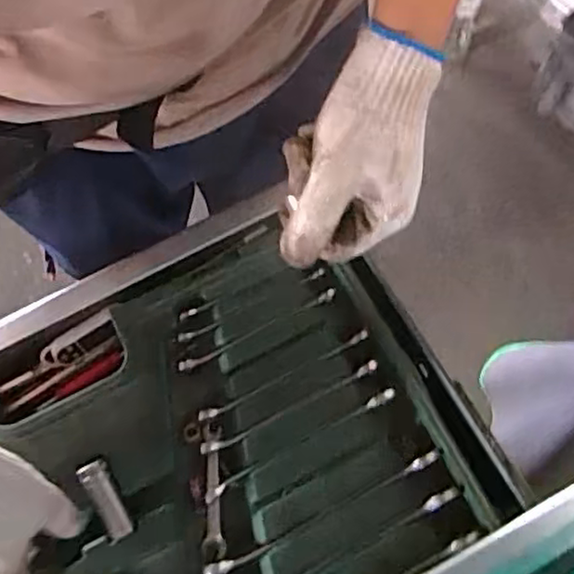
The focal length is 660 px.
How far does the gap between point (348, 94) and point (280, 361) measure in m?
0.28

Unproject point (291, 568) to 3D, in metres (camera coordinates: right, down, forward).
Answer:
(0.004, 0.240, 0.545)

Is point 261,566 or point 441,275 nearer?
point 261,566

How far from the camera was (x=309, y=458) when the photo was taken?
577 millimetres

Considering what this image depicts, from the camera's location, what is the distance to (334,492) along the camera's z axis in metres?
0.57

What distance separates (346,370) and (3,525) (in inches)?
12.08

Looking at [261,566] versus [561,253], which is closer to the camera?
[261,566]

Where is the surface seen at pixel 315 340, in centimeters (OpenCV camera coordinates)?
(2.6, 5.0, 61.0)

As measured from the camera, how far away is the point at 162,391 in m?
0.59

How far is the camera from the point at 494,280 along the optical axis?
61.07 inches

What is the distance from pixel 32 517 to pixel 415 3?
419mm

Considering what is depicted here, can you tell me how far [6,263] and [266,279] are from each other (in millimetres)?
1123

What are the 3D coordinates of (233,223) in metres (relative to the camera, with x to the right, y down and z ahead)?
(-0.051, -0.059, 0.638)

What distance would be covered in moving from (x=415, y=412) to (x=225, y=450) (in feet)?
0.57

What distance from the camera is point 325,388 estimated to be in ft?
1.94

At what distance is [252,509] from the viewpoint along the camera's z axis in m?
0.56

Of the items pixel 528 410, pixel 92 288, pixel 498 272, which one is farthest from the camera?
pixel 498 272

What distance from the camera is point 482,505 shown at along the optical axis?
54.8cm

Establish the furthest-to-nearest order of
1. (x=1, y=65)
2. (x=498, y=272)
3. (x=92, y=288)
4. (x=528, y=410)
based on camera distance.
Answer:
1. (x=498, y=272)
2. (x=528, y=410)
3. (x=92, y=288)
4. (x=1, y=65)

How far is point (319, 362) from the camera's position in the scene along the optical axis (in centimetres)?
60.0

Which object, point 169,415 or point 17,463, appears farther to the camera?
point 169,415

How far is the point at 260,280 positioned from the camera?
2.062ft

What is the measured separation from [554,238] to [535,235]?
43 millimetres
